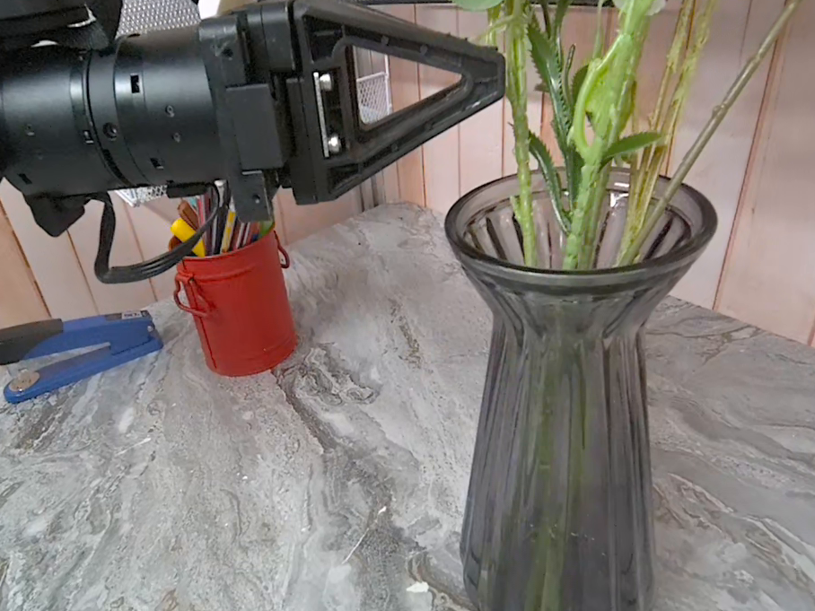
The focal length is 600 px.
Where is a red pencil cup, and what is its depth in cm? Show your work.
Pixel: (229, 291)
Edges: (223, 254), (261, 371)
Size in pixels = √((261 - 223)² + (371 - 254)²) = 123 px
Real size ≈ 11.0 cm
Distance = focal length · real size / size in pixels = 600 · 11.0 / 123 = 53.7 cm
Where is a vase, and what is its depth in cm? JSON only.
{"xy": [558, 493], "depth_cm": 26.8}
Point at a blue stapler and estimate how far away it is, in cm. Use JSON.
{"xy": [127, 339], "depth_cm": 61.4}
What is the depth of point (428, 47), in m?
0.21
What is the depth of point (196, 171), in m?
0.24
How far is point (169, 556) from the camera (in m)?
0.41
